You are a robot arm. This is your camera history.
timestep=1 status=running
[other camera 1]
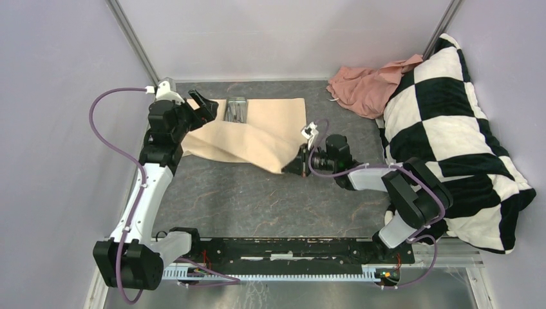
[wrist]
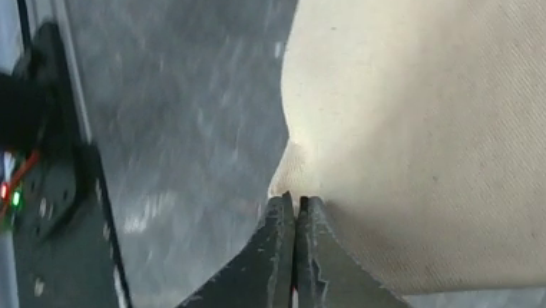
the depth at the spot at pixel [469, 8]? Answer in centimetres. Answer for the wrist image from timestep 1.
15.5 cm
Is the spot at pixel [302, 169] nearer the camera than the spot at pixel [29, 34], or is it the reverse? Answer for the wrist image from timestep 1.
the spot at pixel [302, 169]
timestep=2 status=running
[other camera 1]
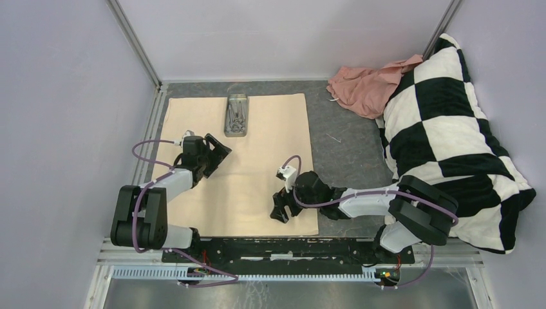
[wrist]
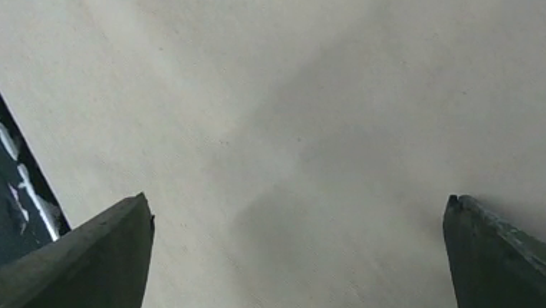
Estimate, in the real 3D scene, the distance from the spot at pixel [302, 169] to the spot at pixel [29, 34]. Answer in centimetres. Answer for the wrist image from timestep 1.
45.8 cm
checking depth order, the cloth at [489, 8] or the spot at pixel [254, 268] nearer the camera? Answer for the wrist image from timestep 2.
the cloth at [489, 8]
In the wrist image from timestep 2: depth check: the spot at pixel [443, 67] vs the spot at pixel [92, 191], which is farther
the spot at pixel [92, 191]
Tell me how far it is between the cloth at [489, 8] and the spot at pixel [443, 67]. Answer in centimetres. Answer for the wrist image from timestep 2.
1.8 cm
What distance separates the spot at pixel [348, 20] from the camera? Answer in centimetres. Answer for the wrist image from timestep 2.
16.1 cm
